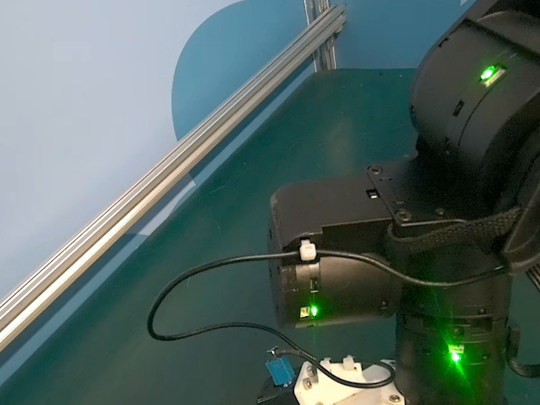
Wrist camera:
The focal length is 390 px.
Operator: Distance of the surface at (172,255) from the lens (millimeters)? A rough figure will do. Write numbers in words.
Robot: five hundred thirty-six millimetres
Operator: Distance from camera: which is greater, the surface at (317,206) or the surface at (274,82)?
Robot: the surface at (274,82)
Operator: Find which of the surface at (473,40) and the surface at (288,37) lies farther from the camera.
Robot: the surface at (288,37)
